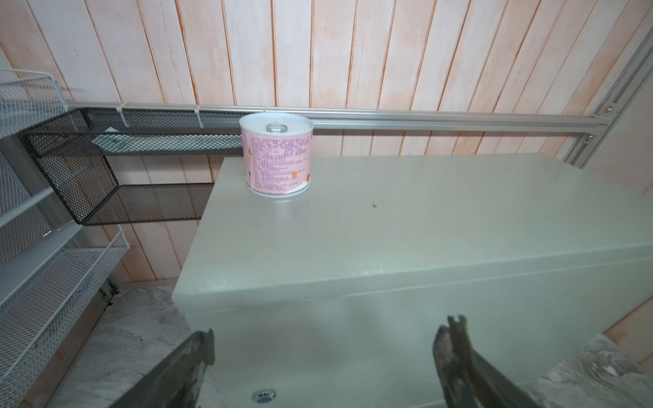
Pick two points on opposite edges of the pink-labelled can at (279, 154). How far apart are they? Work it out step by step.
Actual span ≈ 6.5 cm
Edge pixels: (243, 154), (310, 154)
Span in pixels = 310 - 243 = 67 px
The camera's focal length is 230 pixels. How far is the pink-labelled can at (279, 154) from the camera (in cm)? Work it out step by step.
Distance = focal length · actual span / span in pixels = 230 · 6.5 / 67 = 22.3 cm
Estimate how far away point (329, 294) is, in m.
0.18
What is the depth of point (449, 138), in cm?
53.8
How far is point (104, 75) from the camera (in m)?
0.36
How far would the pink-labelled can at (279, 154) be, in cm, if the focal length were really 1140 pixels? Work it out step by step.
Distance = focal length · actual span / span in pixels = 1140 · 6.5 / 67 = 110.6 cm
